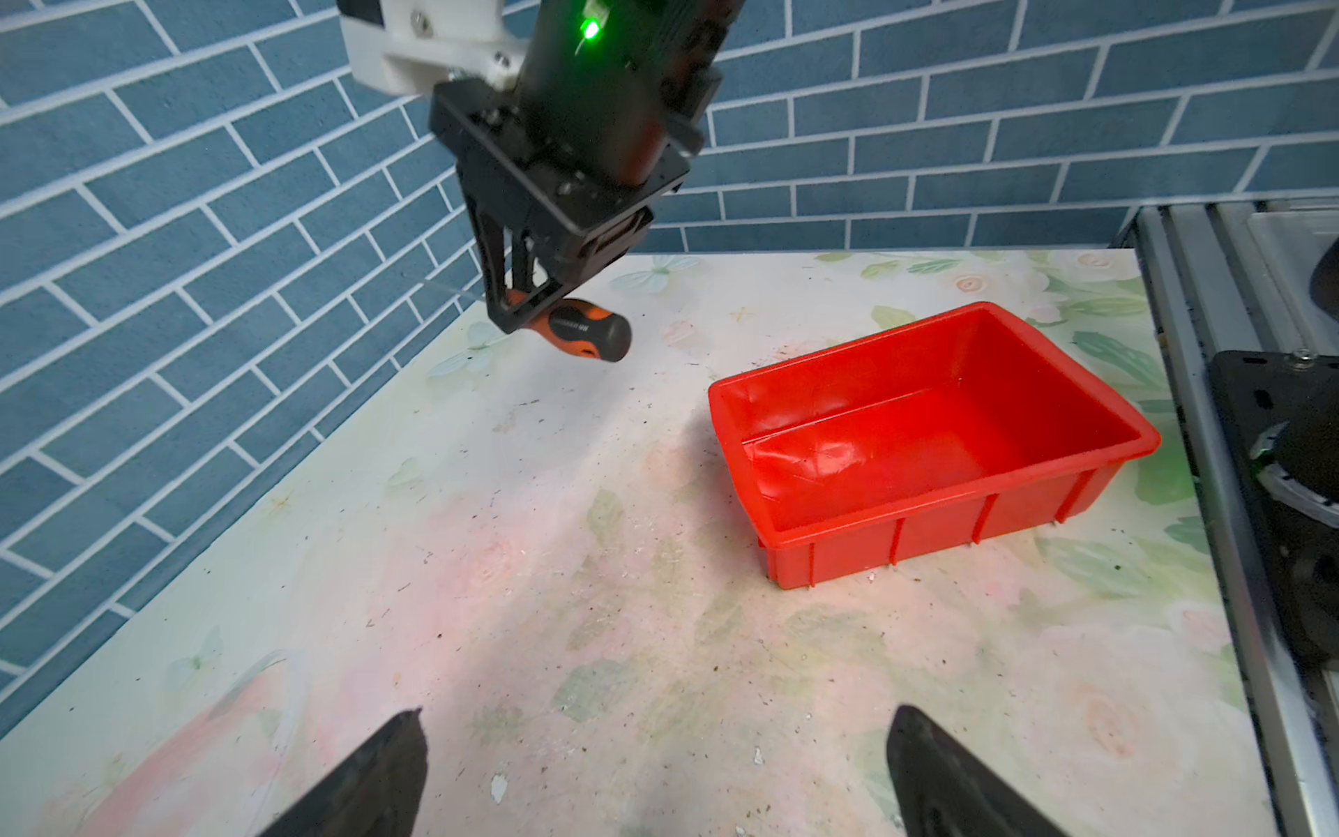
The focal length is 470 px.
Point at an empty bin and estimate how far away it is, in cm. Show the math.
Position in the image: (905, 539)
Endpoints: (738, 497), (1107, 386)
Apparent span = √((1107 - 738)² + (497 - 386)²) = 385 px
Real span ≈ 20.1 cm
Distance = focal length × real span / apparent span = 470 × 20.1 / 385 = 24.5 cm
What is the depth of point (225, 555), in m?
0.42
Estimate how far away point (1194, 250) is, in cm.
37.7
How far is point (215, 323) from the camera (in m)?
0.46
